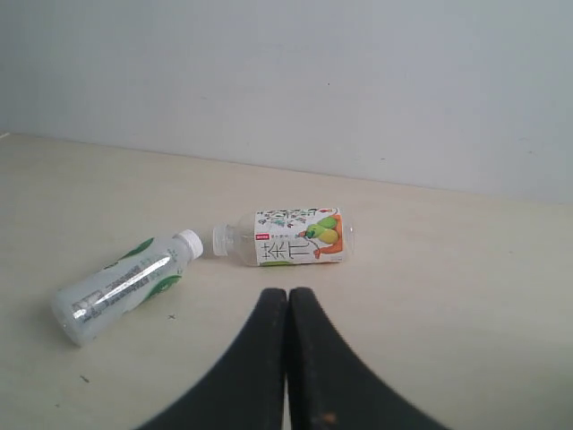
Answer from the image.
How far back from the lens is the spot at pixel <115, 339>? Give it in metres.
0.491 meters.
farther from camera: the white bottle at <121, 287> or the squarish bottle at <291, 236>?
The squarish bottle.
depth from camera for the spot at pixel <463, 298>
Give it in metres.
0.525 meters.
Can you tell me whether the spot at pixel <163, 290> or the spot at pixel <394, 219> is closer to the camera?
The spot at pixel <163, 290>.
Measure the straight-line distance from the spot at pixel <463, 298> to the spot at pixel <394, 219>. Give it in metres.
0.177 meters.
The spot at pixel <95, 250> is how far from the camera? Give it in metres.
0.634 meters.
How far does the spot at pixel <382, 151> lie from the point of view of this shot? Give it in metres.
0.745 meters.
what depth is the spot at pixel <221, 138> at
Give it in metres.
0.845 meters.
